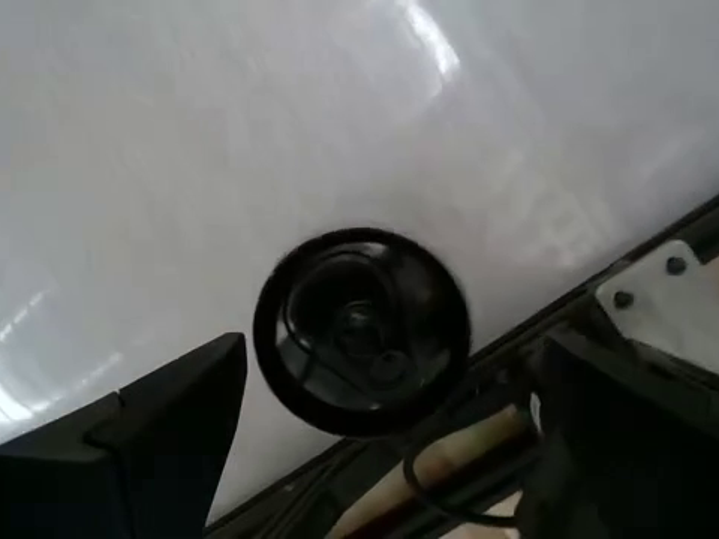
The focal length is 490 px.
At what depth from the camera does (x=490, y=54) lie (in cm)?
24.7

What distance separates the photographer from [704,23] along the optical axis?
23.5 centimetres

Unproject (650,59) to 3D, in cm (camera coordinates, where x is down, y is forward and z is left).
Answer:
(-10.4, 24.0, -14.4)

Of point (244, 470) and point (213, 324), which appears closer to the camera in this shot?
point (244, 470)

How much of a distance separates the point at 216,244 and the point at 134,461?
23.0 centimetres

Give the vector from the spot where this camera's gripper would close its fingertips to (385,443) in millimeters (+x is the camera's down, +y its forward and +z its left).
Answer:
(75, 152, -5)

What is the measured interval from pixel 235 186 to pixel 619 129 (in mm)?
203

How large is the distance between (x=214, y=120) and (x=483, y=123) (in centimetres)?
14.4

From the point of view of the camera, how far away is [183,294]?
28.0 centimetres

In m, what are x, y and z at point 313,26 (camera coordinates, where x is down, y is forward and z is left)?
(-0.128, 0.253, 0.024)

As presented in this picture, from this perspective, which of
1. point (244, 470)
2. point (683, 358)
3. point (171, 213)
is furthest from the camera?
point (171, 213)

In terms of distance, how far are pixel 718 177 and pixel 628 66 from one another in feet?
0.236

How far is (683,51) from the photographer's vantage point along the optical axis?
23.8cm

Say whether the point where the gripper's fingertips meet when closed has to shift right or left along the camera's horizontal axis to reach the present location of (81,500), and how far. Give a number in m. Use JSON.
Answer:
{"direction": "left", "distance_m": 0.029}

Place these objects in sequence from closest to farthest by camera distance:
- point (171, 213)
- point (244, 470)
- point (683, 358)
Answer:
point (244, 470), point (683, 358), point (171, 213)

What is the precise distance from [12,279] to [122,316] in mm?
73

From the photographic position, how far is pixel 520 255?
25.9cm

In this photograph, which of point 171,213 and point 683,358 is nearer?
point 683,358

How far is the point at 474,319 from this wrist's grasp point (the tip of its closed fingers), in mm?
165

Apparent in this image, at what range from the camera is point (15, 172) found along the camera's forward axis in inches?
11.01

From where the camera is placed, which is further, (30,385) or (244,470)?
(30,385)

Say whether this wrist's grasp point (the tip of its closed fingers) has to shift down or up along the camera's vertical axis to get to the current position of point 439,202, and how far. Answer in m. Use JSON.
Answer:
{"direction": "up", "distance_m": 0.055}

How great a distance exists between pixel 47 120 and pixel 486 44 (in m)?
0.247

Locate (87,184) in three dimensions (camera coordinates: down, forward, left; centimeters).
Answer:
(-4.9, 27.7, 15.8)

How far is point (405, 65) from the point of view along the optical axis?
0.252 m

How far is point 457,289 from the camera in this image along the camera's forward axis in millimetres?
264

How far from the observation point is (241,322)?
0.918ft
